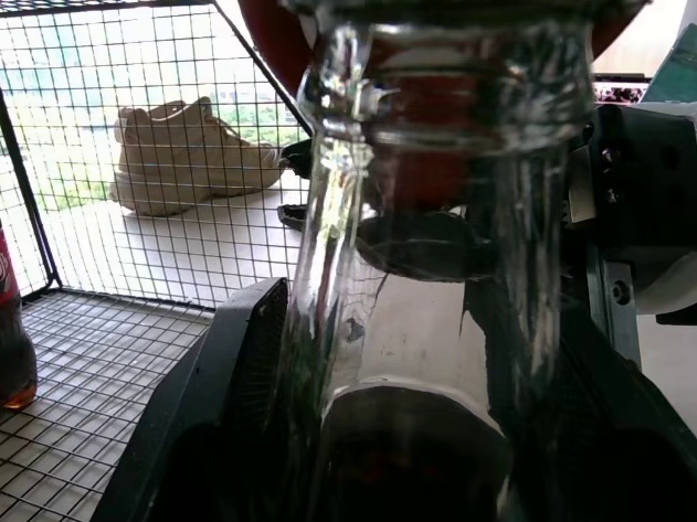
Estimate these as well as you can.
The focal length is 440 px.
The camera is separated from the spot at pixel (82, 448) by 0.206 m.
distance from the spot at pixel (7, 275) to the spot at pixel (82, 448) is roughly 0.091 m
When the spot at pixel (103, 302) and the spot at pixel (7, 275) are compared by camera distance, the farther is the spot at pixel (103, 302).
In terms of distance to the camera, between the spot at pixel (302, 264) and the spot at pixel (158, 136) the larger belongs to the spot at pixel (158, 136).
Relative to the camera, the spot at pixel (25, 209) sits at a depth of 0.339 m.
The distance between the lens and the spot at pixel (64, 458) is 0.200 m.
